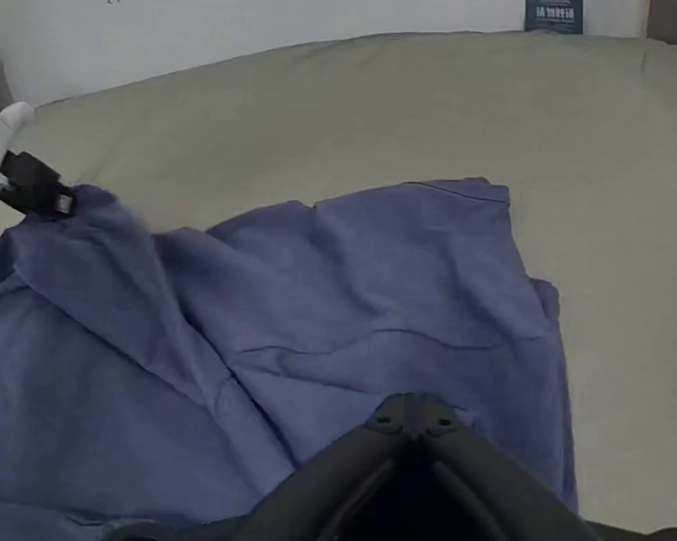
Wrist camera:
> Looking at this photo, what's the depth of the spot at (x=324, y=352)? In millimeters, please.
about 216 mm
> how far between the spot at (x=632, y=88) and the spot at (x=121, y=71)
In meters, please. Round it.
about 1.35 m
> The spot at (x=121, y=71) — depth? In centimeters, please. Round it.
about 104 cm
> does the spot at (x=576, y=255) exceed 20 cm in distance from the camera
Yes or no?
yes
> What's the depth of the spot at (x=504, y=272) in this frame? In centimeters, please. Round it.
about 22 cm
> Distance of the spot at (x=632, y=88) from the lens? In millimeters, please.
about 419 mm
